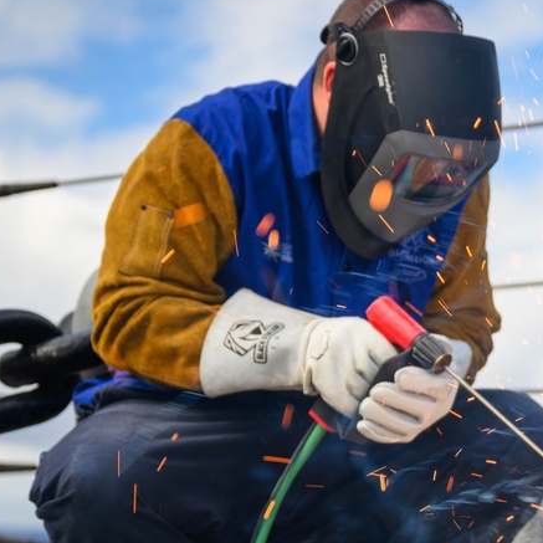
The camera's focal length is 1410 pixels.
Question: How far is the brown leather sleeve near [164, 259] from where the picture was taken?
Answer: 1.76 meters

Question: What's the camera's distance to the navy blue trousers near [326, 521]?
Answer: 1.87 meters

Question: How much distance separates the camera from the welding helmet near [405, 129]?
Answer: 1.74 meters

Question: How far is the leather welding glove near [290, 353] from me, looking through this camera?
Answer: 1.73 meters

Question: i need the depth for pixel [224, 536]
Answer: 1.80 meters

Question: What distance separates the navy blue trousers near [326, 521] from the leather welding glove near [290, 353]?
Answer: 0.26 meters

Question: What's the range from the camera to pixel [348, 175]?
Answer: 1.84 meters

